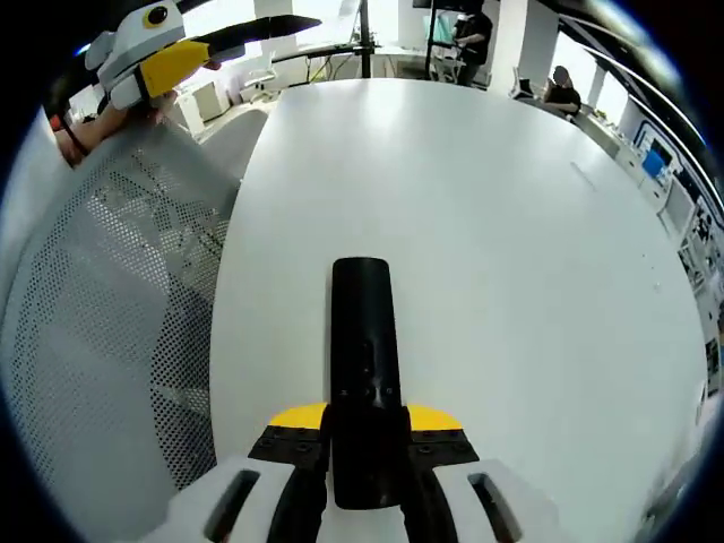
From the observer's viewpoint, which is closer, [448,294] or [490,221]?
[448,294]

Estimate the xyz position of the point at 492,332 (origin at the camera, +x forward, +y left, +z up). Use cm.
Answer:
(14.4, -8.8, -2.9)

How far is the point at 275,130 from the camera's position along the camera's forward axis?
0.966 ft

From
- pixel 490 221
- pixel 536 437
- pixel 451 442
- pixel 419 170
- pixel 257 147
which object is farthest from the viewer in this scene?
pixel 257 147

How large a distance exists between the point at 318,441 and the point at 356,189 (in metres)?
0.204

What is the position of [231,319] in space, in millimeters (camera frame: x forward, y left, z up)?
(151, 95, -21)

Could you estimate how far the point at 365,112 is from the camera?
12.49 inches

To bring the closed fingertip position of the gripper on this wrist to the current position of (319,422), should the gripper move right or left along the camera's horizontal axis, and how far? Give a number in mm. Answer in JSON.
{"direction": "left", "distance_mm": 30}

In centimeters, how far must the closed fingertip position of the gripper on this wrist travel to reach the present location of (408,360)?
2.3

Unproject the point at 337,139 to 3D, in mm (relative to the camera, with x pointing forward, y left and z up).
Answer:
(265, 34, 196)

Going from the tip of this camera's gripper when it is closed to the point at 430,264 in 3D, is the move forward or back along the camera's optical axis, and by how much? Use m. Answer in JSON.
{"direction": "forward", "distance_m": 0.042}

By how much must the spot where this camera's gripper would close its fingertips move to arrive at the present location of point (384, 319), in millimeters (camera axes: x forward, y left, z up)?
(-4, 1, 40)

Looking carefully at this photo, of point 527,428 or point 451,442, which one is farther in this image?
point 527,428

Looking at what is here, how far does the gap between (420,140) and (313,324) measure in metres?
0.268

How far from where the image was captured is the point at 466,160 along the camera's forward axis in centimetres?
24.4

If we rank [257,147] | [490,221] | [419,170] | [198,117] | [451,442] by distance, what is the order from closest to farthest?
[451,442], [490,221], [419,170], [257,147], [198,117]

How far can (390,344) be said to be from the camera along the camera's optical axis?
0.121 meters

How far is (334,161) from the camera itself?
0.237 metres

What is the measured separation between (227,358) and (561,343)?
24.6cm

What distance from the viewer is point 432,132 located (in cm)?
27.8

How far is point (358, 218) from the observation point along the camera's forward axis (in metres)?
0.192

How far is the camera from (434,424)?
0.083 m

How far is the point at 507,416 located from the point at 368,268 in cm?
13.0

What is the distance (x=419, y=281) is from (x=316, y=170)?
0.165 meters

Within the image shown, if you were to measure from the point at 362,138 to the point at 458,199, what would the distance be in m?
0.156

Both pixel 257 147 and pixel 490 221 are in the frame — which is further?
pixel 257 147

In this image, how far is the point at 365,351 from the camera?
0.116m
